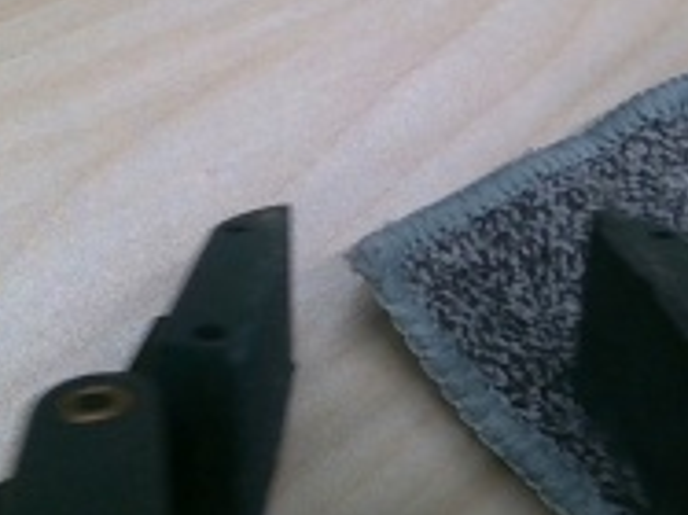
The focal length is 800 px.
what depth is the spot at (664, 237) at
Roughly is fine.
Around 0.09 m.
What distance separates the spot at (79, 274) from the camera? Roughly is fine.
Around 0.12 m.
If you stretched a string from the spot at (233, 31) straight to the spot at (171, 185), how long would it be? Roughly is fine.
Around 0.03 m.
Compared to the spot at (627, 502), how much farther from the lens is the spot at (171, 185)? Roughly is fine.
Around 0.03 m.
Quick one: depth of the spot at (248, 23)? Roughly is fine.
Around 0.14 m.
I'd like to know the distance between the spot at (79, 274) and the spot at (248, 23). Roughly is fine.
Around 0.05 m.
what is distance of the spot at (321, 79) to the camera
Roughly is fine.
Around 0.13 m.
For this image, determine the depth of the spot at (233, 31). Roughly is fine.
Around 0.14 m.
